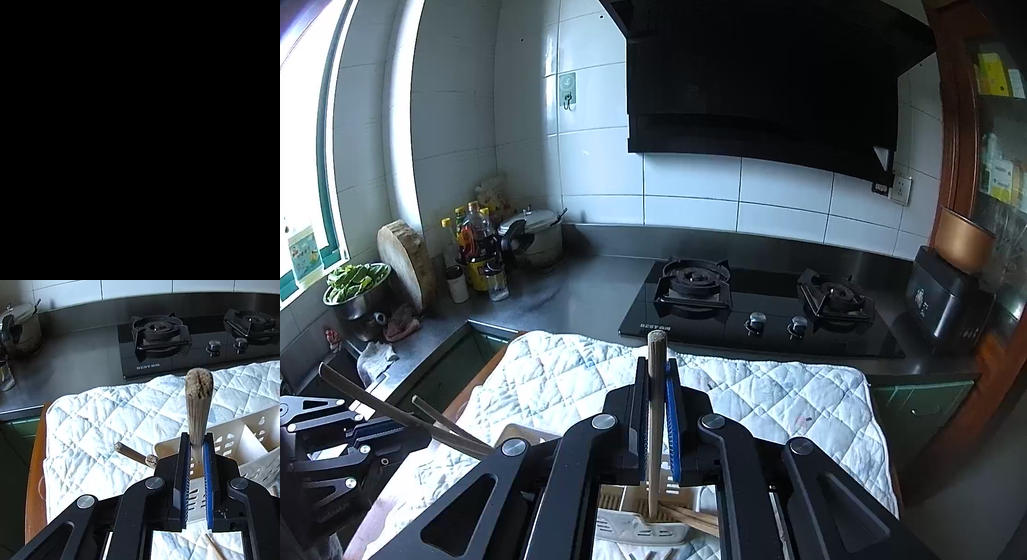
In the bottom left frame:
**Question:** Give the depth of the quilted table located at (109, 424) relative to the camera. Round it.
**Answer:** 48 cm

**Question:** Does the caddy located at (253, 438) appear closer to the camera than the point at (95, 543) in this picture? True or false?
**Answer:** false

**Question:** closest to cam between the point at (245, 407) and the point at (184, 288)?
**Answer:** the point at (245, 407)

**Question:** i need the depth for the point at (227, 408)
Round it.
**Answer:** 47 cm

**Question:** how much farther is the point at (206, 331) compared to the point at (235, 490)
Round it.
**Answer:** 75 cm

